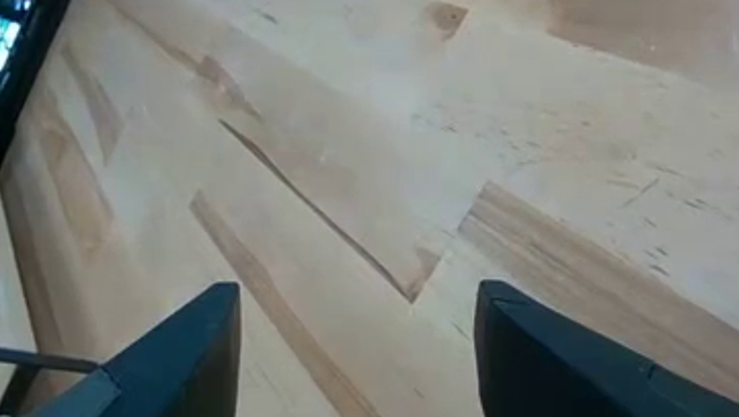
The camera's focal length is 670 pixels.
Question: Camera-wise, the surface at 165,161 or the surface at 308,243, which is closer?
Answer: surface at 308,243

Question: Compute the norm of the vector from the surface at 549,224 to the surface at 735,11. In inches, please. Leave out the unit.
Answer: 2.6

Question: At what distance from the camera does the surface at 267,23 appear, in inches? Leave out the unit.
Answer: 12.8

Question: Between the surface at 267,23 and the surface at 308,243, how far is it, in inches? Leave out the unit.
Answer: 5.1

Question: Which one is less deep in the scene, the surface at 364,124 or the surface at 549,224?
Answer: surface at 549,224

